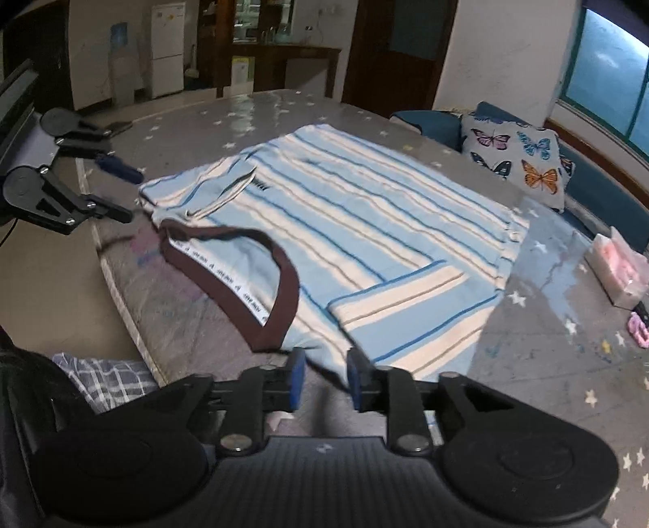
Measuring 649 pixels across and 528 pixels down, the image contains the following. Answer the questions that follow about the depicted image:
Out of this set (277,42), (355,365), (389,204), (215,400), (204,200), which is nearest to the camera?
(215,400)

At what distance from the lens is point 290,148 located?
440mm

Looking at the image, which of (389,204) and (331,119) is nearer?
(389,204)

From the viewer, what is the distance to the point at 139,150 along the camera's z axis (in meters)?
0.432

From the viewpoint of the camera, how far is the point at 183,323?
215 mm

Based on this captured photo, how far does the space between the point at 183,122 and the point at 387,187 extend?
471 millimetres

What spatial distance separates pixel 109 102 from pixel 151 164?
14.635ft

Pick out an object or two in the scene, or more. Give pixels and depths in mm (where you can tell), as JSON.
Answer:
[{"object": "blue sofa", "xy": [587, 178]}, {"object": "pink tissue pack", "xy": [620, 267]}, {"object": "pink hair tie", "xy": [638, 329]}, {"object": "folded sleeve", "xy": [219, 190], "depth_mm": 336}, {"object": "butterfly cushion", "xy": [518, 159], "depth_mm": 1194}]

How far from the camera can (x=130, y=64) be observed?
270.2 cm

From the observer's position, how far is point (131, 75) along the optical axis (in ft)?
9.298

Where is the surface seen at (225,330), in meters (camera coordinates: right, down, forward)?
(-0.073, 0.036, 0.218)

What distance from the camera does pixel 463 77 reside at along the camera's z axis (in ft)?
5.011

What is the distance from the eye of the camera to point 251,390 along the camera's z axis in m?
0.081

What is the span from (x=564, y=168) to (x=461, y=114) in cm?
68.0

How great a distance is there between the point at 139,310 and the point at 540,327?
1.263 ft

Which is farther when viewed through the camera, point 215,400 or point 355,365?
point 355,365

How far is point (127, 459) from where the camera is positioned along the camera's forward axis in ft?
0.141

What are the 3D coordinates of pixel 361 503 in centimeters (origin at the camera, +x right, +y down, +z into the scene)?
(0.6, 3.6, 4.0)
